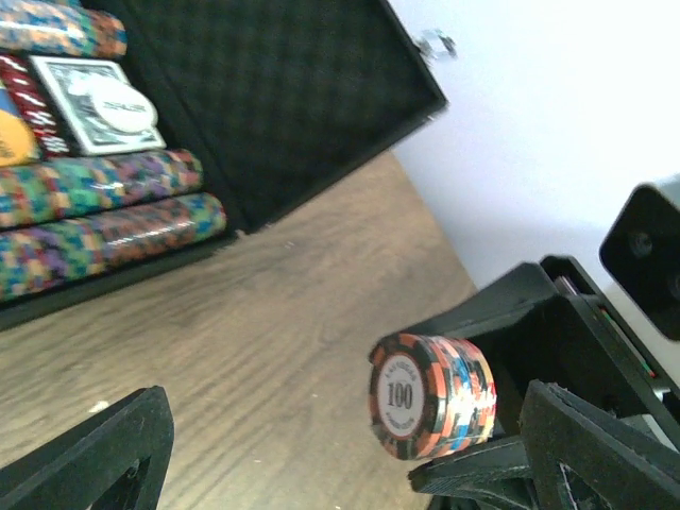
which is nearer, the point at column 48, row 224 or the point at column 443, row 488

The point at column 443, row 488 is closest.

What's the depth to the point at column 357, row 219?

0.564 meters from the camera.

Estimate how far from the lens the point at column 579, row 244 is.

About 0.664 meters from the camera.

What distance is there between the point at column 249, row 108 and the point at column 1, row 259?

Straight line: 0.221 meters.

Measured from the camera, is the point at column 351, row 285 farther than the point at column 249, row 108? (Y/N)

Y

